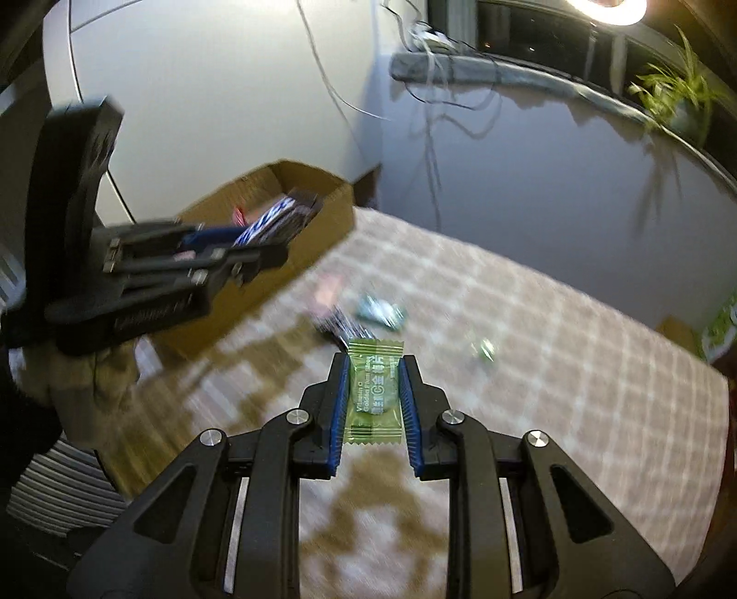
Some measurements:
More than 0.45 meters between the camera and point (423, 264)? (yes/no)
no

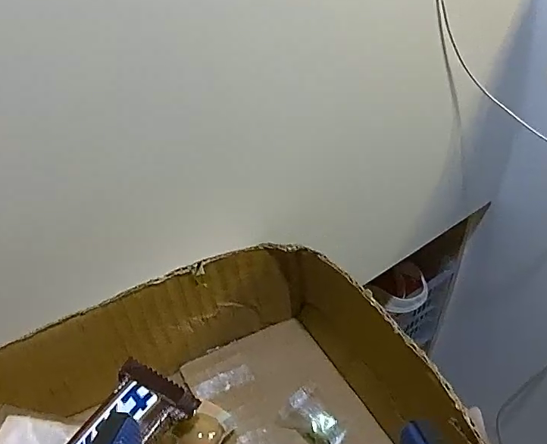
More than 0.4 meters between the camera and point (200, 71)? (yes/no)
no

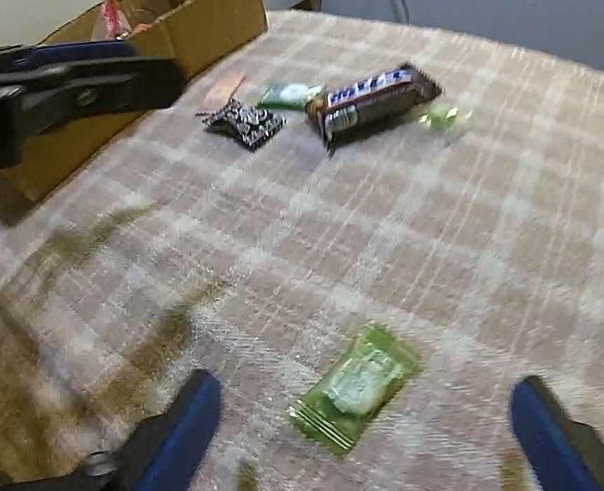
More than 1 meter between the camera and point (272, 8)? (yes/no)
no

